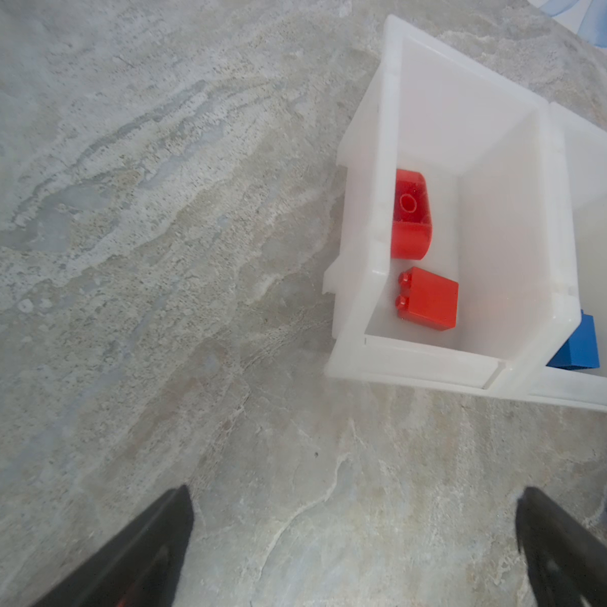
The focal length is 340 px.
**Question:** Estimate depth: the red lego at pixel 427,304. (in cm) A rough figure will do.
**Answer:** 23 centimetres

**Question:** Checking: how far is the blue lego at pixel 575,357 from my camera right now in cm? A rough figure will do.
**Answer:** 25 centimetres

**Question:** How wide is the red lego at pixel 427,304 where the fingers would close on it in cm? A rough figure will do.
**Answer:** 4 centimetres

